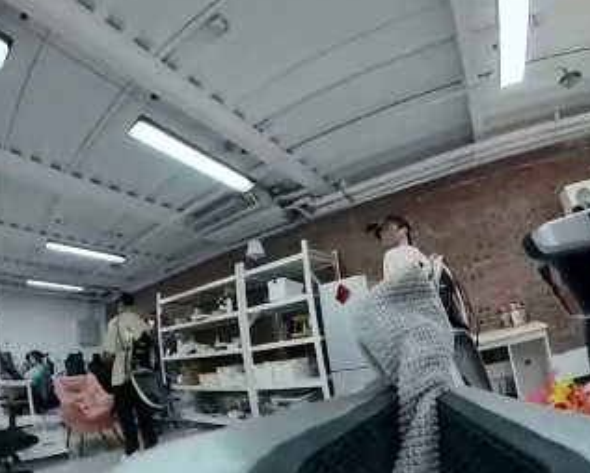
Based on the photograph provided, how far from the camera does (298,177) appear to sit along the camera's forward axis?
3.268 m

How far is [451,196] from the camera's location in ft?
9.198

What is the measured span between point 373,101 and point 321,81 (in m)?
0.534

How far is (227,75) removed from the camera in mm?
2186

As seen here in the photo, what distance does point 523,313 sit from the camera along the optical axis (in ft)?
6.481

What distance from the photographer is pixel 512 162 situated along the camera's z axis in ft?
7.967

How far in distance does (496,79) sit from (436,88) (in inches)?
22.32

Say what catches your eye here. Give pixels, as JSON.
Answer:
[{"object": "cloth", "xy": [410, 391]}]

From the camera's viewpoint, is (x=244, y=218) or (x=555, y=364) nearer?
(x=555, y=364)

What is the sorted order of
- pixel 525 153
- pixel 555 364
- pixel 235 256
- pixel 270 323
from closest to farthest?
pixel 555 364 → pixel 525 153 → pixel 270 323 → pixel 235 256

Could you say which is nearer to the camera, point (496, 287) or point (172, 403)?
point (496, 287)

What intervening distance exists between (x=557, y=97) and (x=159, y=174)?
14.846ft

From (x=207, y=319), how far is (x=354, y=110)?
3.087m

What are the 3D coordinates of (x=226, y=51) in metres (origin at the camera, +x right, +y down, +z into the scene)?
(-0.580, -1.319, 1.974)

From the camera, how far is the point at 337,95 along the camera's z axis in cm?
237.9

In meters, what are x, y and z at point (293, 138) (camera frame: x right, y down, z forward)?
(-0.052, -1.001, 2.937)

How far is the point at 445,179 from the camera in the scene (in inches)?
113.63

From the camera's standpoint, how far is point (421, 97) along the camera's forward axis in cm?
228.6
